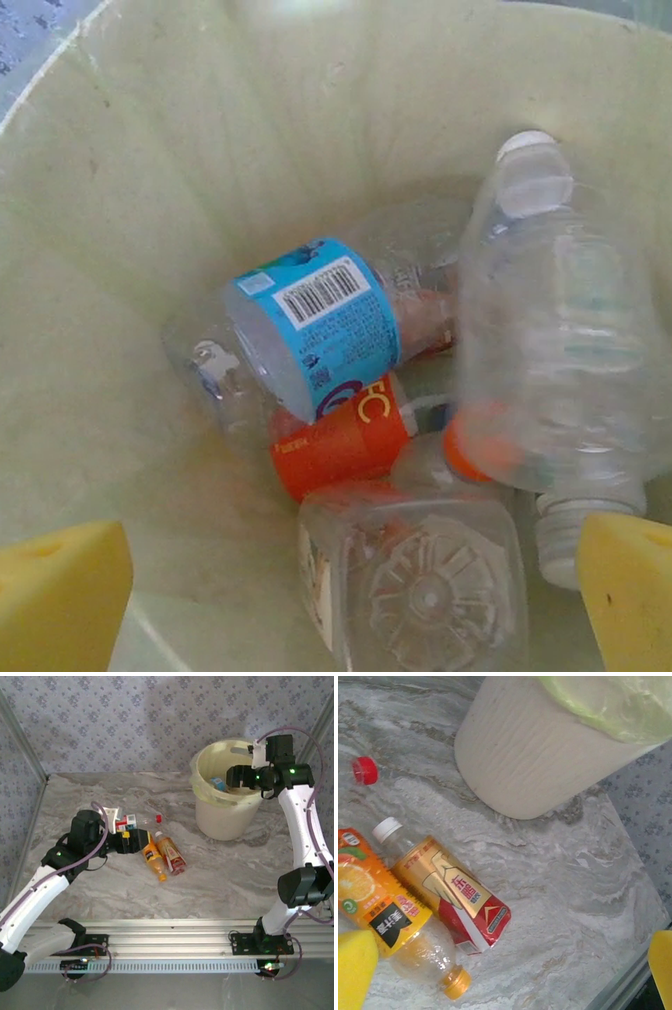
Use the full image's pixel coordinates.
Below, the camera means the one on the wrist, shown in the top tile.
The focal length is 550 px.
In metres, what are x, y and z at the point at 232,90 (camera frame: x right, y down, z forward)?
(-0.040, -0.094, 0.209)

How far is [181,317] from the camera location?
9.42 inches

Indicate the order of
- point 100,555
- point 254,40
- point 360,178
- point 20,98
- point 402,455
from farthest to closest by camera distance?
point 360,178
point 402,455
point 254,40
point 20,98
point 100,555

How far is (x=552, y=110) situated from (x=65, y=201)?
194mm

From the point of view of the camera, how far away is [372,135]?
25.4 cm

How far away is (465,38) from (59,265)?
174 mm

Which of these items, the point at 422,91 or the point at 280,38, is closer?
the point at 280,38

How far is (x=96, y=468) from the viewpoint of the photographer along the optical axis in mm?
189

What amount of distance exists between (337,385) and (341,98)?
0.400 feet

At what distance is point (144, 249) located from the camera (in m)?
0.225

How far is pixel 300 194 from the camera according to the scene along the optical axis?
26.9 centimetres

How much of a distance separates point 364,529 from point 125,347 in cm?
12.3

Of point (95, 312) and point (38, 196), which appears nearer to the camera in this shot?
point (38, 196)

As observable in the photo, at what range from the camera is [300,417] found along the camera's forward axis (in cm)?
22.4

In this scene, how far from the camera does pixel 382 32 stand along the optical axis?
0.211 metres

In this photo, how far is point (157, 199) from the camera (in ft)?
0.722

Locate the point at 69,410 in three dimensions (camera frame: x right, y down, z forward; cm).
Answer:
(-9.2, 2.6, 19.0)
